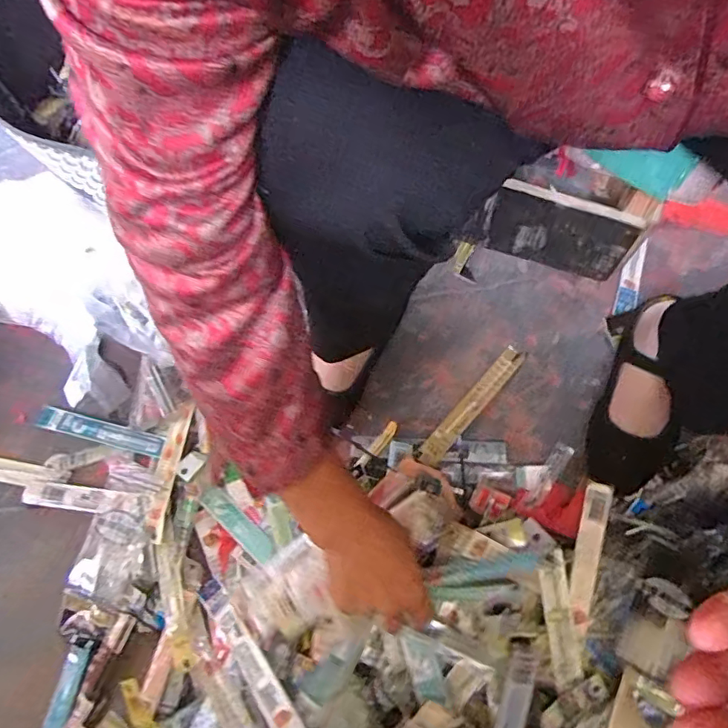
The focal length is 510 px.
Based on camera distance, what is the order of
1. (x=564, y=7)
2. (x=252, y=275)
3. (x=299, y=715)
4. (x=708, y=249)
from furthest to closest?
(x=708, y=249)
(x=299, y=715)
(x=252, y=275)
(x=564, y=7)

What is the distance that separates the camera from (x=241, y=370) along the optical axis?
0.291 m

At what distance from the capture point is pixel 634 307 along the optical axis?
615 mm

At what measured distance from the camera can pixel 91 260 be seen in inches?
25.00

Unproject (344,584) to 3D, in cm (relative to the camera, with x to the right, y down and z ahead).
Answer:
(-1.5, 17.0, 39.5)

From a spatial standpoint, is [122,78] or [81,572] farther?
[81,572]

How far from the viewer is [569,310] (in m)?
0.624

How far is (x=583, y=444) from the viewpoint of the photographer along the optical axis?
1.851ft

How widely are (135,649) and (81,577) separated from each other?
9.8 centimetres

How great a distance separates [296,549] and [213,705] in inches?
6.00

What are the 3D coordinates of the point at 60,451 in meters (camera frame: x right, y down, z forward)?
(-0.353, 0.102, 0.609)

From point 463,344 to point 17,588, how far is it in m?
0.569

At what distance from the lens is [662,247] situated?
25.34 inches

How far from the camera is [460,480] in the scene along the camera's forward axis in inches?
22.27

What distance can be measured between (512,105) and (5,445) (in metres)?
0.664

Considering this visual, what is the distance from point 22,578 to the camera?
568 millimetres

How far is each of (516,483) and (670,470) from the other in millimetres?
171

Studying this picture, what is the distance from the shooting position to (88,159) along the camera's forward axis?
53.5 cm

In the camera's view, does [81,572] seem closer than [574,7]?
No

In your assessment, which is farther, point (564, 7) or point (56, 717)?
point (56, 717)

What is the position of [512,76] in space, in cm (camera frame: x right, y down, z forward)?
(5.4, -10.5, 18.3)

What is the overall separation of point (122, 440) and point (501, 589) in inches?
17.65

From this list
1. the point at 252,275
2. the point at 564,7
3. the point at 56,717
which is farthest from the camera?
the point at 56,717
